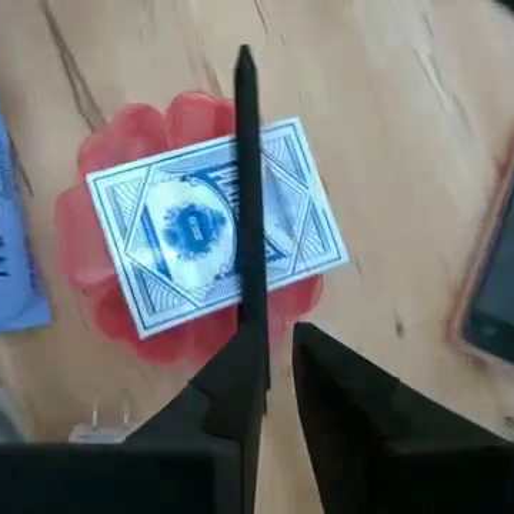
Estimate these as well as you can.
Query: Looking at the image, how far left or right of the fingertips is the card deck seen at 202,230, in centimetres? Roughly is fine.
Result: Left: 2 cm
